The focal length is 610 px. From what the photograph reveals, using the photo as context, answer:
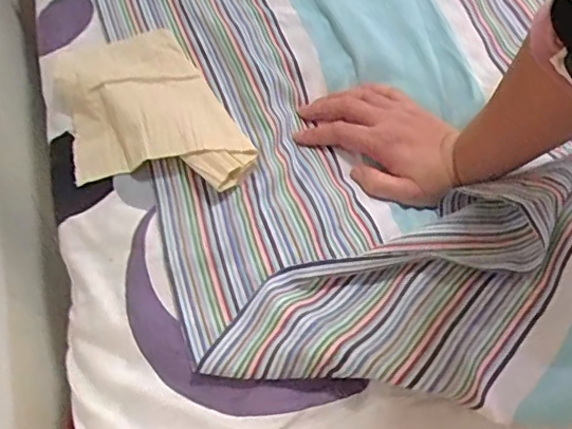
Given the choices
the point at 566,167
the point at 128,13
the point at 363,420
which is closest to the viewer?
the point at 363,420

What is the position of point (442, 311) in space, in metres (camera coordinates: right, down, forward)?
(0.102, 0.063, 0.399)

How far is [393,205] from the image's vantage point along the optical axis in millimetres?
468

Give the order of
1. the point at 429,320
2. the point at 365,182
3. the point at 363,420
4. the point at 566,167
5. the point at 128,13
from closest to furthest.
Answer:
the point at 363,420 < the point at 429,320 < the point at 566,167 < the point at 365,182 < the point at 128,13

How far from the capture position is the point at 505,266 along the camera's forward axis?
0.418 metres

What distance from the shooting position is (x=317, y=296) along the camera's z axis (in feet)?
1.333

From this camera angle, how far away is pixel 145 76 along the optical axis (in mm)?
505

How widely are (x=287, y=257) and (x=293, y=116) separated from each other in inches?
5.06

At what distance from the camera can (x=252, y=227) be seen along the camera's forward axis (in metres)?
0.455

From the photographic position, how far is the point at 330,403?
37.3 cm

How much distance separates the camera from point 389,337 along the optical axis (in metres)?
0.384

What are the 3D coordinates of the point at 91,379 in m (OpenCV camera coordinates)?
(-0.128, 0.109, 0.406)

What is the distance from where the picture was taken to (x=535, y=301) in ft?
1.306

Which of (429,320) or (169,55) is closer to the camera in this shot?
(429,320)

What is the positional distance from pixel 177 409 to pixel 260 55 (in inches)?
11.80

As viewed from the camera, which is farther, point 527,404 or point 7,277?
point 7,277

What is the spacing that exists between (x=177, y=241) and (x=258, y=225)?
61 millimetres

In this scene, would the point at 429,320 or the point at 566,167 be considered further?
the point at 566,167

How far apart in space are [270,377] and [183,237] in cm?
12.4

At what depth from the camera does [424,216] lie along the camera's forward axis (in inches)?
18.87

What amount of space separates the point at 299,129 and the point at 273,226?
99 millimetres

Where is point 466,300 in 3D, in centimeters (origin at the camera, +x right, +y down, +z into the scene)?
(11.9, 5.7, 40.6)

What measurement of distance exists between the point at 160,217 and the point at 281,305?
123mm
